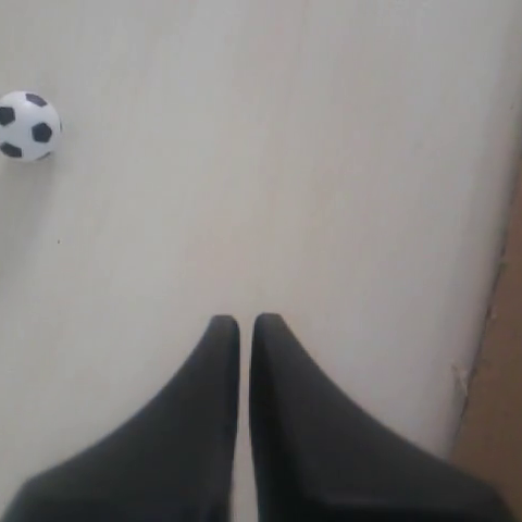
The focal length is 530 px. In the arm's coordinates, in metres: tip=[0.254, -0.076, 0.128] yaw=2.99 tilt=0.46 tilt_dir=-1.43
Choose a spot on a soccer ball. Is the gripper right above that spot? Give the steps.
Soccer ball: at (23, 125)
Where the gripper would land: (292, 325)
Gap right in the image ≈ -0.125 m
Gap up in the image ≈ 0.094 m
Image right, in the arm's axes = (cos(yaw), sin(yaw)) = (cos(2.99), sin(2.99)) = (-0.989, 0.151)
Image up, in the arm's axes = (-sin(yaw), cos(yaw)) = (-0.151, -0.989)
Move = gap right × image right + gap up × image up = -0.125 × (-0.989, 0.151) + 0.094 × (-0.151, -0.989) = (0.109, -0.112) m
Goal = tip + move = (0.254, -0.076) + (0.109, -0.112) = (0.363, -0.188) m
Length of the move = √(0.109² + (-0.112)²) = 0.156 m
Lined up (within 0.02 m)? 0.156 ≥ 0.02, so no
